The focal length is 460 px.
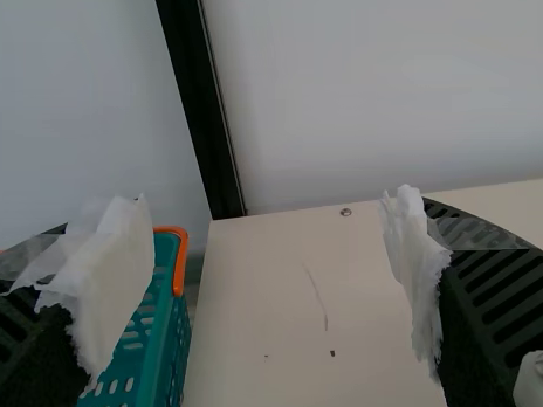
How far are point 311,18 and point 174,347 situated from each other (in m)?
0.368

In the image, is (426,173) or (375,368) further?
(426,173)

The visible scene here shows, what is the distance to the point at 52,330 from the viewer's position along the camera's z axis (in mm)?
91

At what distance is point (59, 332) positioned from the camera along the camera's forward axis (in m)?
0.093

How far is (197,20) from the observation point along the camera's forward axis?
0.466 meters

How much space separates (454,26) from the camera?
50.4 cm

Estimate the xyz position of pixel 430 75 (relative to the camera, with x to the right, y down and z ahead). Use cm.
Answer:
(19.0, -15.4, 53.6)

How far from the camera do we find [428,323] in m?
0.099

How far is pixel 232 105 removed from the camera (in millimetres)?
559

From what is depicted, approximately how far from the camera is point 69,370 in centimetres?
9.7

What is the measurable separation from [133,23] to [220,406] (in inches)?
15.66

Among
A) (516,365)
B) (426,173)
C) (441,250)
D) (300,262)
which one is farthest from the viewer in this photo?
(426,173)

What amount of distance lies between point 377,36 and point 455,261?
470 millimetres

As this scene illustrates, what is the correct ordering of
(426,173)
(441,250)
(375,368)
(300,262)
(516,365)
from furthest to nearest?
(426,173) > (300,262) > (375,368) > (441,250) > (516,365)

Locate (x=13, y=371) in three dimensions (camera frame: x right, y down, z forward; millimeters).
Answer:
(-44, 28, 79)

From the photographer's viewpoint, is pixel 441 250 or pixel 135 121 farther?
pixel 135 121

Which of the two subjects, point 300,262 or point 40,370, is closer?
point 40,370

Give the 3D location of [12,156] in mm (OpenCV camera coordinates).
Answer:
(-325, -59, 593)

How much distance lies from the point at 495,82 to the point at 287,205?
0.308m

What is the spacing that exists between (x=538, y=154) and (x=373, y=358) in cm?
39.6

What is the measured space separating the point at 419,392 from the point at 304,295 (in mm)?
145

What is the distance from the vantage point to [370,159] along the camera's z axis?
1.954ft

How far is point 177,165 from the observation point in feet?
1.965
